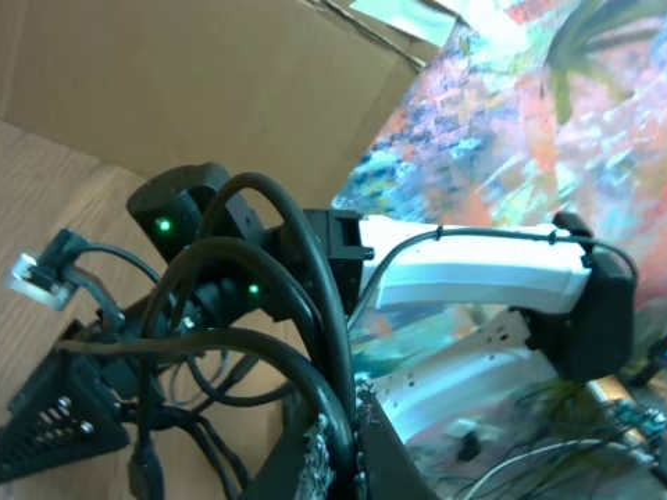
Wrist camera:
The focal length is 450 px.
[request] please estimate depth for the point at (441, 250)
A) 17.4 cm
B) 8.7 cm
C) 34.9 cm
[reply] C
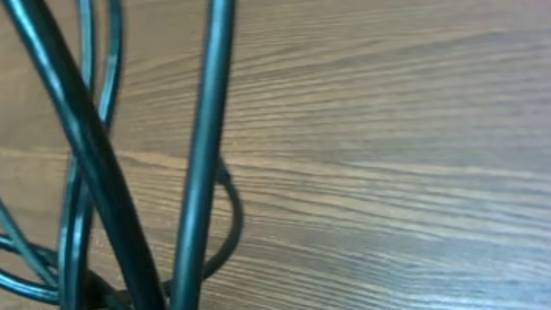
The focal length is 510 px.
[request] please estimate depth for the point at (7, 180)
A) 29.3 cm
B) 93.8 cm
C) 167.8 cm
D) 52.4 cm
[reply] D
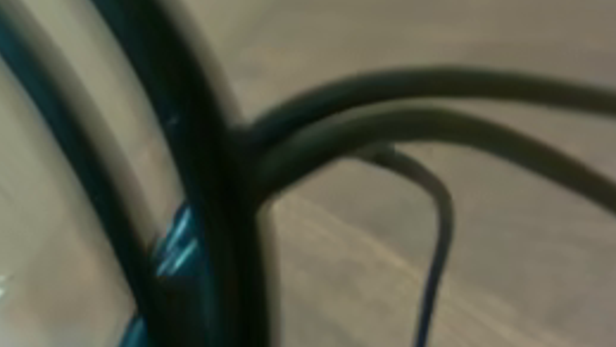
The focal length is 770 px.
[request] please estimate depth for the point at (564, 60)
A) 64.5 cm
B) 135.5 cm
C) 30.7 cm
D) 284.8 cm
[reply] A
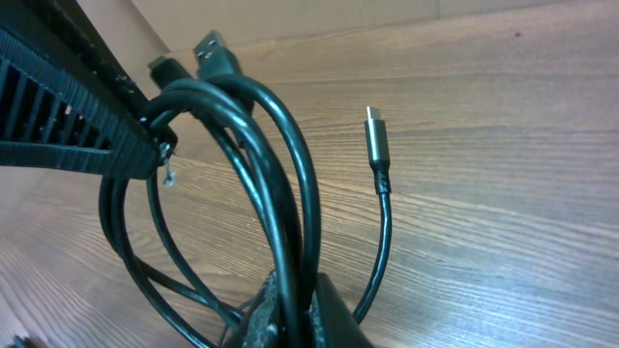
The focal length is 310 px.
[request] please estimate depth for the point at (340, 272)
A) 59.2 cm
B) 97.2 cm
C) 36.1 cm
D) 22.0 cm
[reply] C
